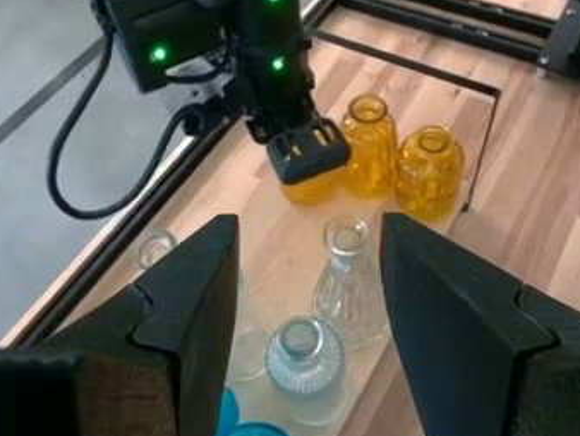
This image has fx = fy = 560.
For alignment with the amber vase at [431, 155], would you move the gripper left or right?

I'd say right.

Would the hand remain short of the amber vase at [431, 155] following a 18 cm forward move along its axis?

yes

